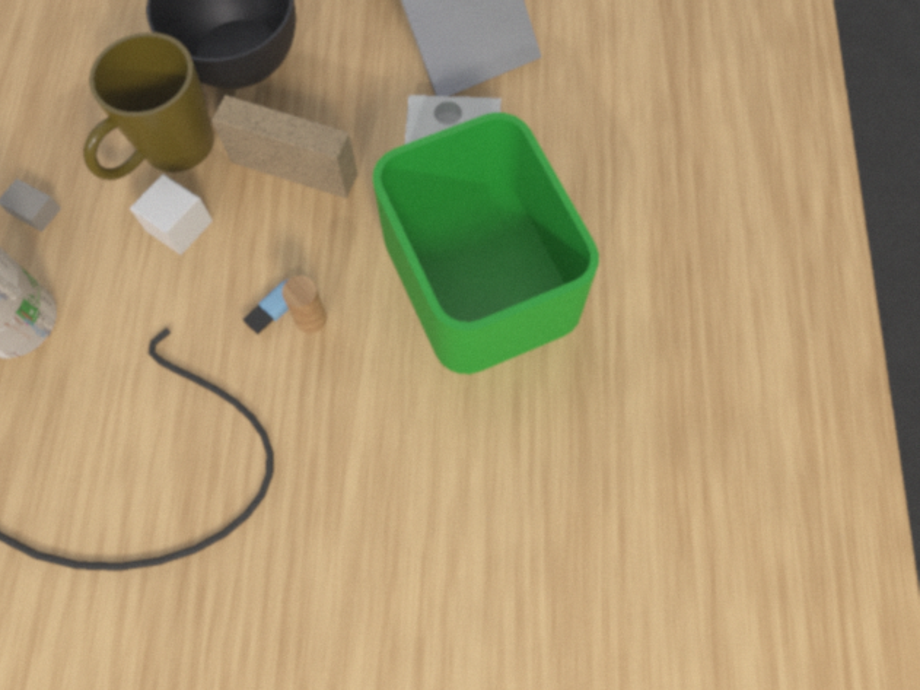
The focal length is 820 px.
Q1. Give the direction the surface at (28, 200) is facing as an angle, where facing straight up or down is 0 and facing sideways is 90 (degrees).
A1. 0°

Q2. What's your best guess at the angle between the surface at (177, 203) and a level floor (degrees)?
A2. 0°

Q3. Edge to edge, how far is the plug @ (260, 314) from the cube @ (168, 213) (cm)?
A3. 8 centimetres

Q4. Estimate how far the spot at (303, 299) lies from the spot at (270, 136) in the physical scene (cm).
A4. 14 centimetres

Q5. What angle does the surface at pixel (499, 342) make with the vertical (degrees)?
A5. 0°

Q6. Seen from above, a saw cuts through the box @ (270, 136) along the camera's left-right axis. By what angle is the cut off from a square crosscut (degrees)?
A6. 70°

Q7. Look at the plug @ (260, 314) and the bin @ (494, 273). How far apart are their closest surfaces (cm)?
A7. 8 centimetres

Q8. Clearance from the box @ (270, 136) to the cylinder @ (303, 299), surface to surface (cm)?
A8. 10 centimetres

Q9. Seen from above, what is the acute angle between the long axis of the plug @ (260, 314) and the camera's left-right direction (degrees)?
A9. 48°

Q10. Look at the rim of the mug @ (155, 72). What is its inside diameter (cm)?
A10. 7 centimetres

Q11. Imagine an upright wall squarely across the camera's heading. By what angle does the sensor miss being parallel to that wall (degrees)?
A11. 69°

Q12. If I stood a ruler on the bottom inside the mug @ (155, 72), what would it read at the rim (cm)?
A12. 8 centimetres

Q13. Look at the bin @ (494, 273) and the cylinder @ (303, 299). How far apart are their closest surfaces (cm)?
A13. 7 centimetres

